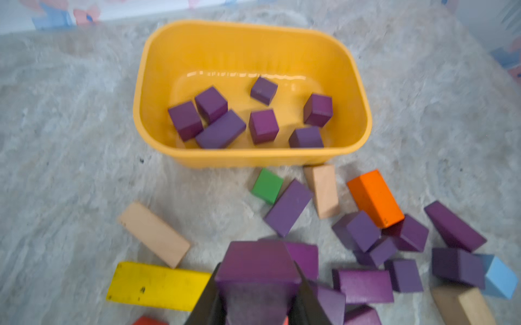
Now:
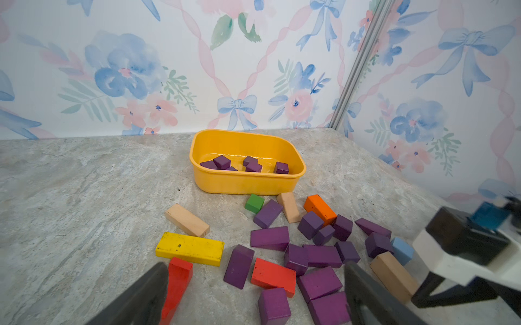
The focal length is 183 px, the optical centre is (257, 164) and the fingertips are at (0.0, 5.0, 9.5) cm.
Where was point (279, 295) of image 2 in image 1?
out of view
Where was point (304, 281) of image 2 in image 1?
out of view
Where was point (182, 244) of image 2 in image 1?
[146, 286]
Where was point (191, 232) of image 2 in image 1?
[162, 260]
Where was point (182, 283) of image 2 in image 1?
out of view
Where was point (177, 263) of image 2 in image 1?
out of view
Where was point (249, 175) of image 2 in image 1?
[256, 156]
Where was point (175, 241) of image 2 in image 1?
[136, 281]
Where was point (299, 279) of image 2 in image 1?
out of view
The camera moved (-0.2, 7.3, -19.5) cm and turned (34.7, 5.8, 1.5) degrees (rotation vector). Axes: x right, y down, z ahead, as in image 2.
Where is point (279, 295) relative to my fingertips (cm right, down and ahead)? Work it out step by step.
Same point in image 1: out of view, so can't triangulate
Estimated depth: about 22.1 cm
Right of the camera: about 2.7 cm
Down from the camera: about 14.9 cm
From the fingertips = (right, down, depth) - fingertips = (2.7, 14.9, 22.1) - (0.0, 5.0, 9.5) = (2.7, 9.9, 12.6) cm
If I closed now, would that point be between the fingertips? no
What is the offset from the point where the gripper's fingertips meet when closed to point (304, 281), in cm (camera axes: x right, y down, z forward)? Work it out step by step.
Same point in image 1: out of view, so can't triangulate
Estimated depth: about 25.5 cm
Right of the camera: about 6.6 cm
Down from the camera: about 15.2 cm
From the fingertips = (right, down, depth) - fingertips = (6.6, 15.2, 25.5) - (0.0, 5.0, 9.5) = (6.6, 10.2, 16.0) cm
If I closed now, would that point be between the fingertips? no
